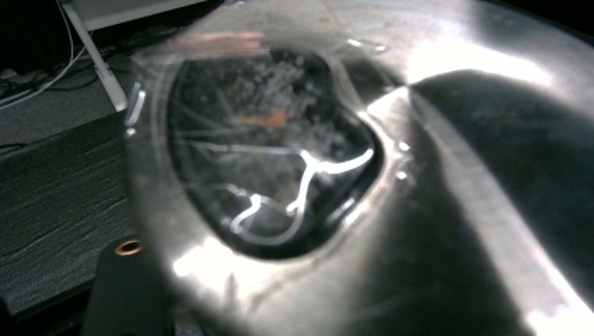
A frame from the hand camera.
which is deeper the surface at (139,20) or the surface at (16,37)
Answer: the surface at (139,20)
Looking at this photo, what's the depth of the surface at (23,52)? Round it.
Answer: approximately 257 centimetres
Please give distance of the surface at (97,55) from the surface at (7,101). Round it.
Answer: approximately 81 centimetres
